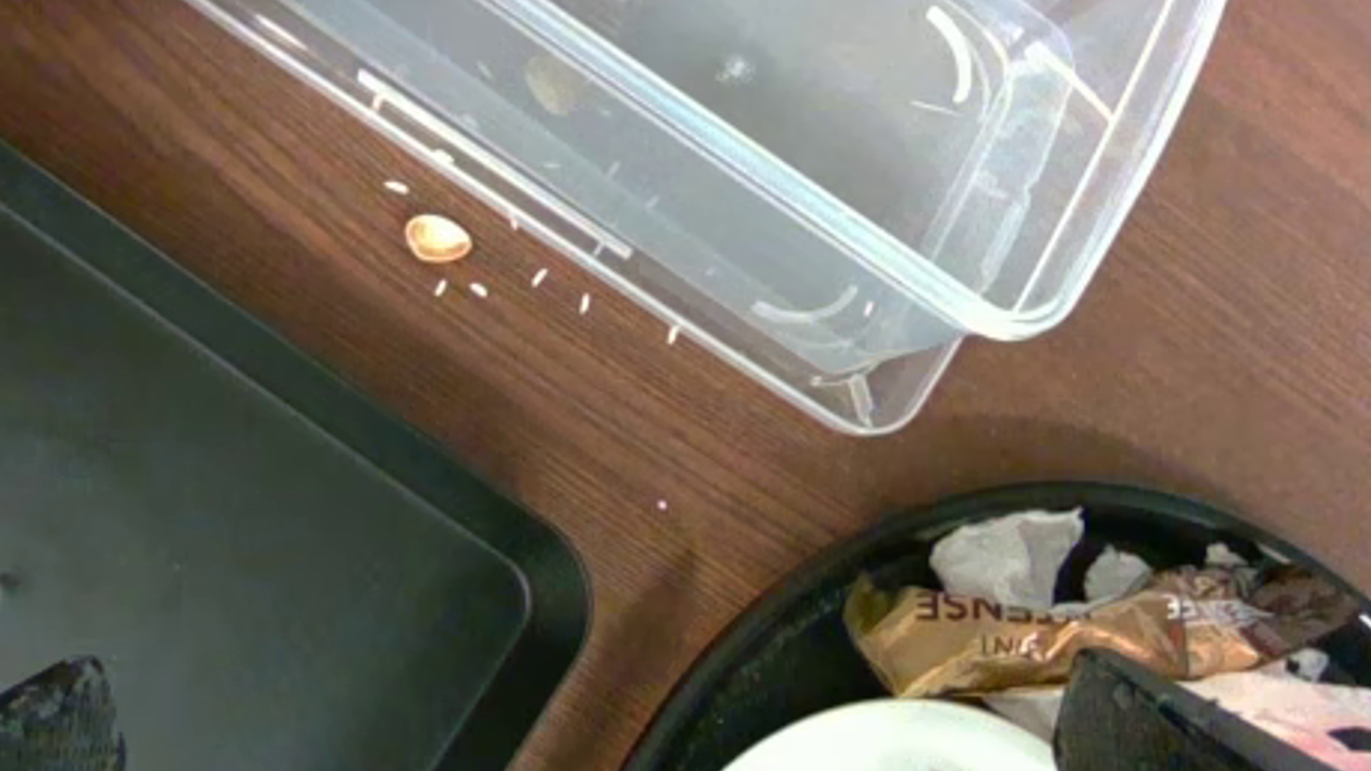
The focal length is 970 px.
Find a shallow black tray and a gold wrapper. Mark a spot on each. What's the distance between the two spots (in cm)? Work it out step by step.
Shallow black tray: pixel (784, 670), depth ~ 29.9 cm
Gold wrapper: pixel (942, 643), depth ~ 27.5 cm
Difference across the image ~ 4.3 cm
Depth difference = 29.9 - 27.5 = 2.4 cm
Distance = sqrt(difference across the image**2 + depth difference**2) = sqrt(4.3**2 + 2.4**2) = 4.9 cm
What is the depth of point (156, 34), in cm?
30.6
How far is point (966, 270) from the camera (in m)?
0.346
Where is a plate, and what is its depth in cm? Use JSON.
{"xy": [876, 763], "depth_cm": 28.7}
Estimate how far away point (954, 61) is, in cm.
37.1
